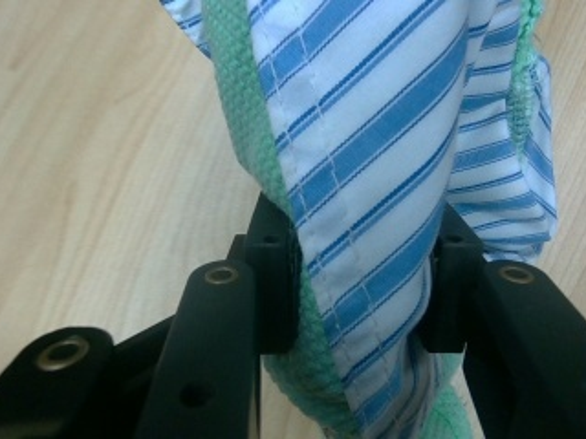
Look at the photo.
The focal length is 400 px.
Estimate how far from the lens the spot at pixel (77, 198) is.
20.2 cm
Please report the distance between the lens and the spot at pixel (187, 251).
19.0 cm
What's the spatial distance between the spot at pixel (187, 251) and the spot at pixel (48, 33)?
14.2 cm
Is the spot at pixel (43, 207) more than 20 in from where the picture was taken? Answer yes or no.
No
